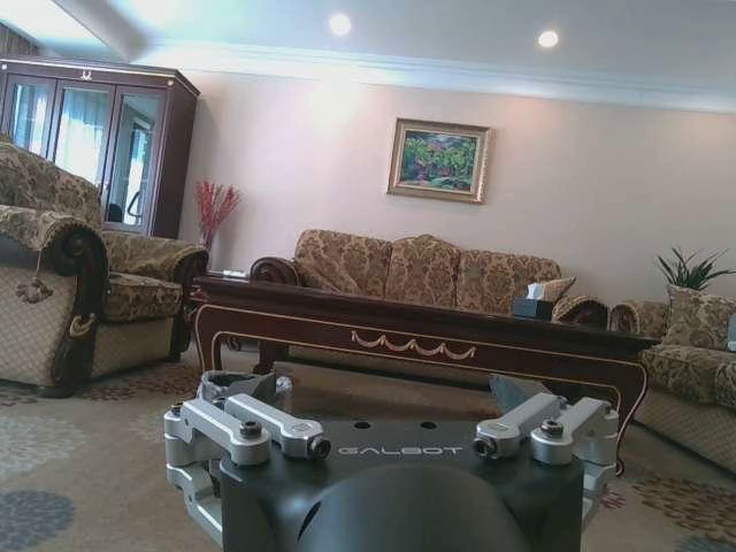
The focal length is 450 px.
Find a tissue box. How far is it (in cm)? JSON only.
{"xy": [524, 307], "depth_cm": 191.7}
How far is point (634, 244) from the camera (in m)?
3.522
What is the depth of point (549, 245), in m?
3.589
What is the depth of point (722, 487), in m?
1.572
